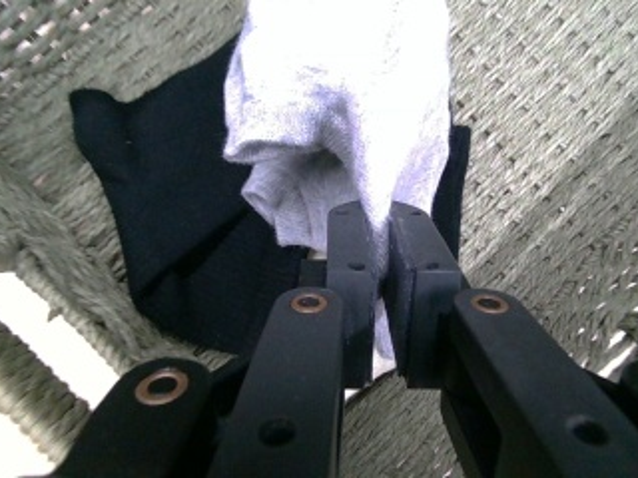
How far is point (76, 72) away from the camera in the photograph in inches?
8.42

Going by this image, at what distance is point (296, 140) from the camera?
0.13 m

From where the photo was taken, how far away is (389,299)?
0.10m

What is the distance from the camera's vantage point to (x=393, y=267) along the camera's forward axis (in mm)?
96

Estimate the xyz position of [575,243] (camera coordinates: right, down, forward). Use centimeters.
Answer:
(13.5, 0.3, 21.9)

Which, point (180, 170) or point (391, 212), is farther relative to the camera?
point (180, 170)

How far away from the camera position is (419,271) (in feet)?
0.27

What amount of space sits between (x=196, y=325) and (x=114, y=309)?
0.124ft

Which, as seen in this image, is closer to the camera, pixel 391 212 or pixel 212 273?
pixel 391 212

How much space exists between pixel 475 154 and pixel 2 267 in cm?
20.2

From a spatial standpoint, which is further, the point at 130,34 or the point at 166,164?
the point at 130,34

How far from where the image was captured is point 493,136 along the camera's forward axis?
221 mm

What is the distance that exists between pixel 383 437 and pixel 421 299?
15.2 cm

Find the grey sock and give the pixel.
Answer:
(351,90)

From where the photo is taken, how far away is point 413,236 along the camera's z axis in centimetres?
9.5

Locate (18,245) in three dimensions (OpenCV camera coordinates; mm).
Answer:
(-97, 2, 145)

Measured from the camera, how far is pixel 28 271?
0.469ft

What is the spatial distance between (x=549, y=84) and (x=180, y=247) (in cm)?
20.5
